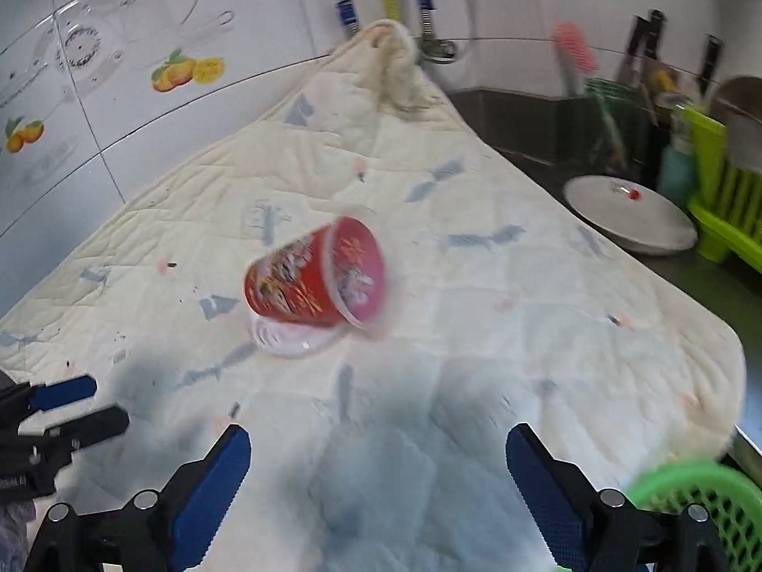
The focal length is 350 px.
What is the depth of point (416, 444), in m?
0.213
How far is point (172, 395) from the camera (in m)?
0.281
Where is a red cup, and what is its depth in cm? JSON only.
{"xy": [327, 279], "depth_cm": 21.4}
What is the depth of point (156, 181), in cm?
34.6
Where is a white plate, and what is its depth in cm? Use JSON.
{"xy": [635, 218], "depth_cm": 34.3}
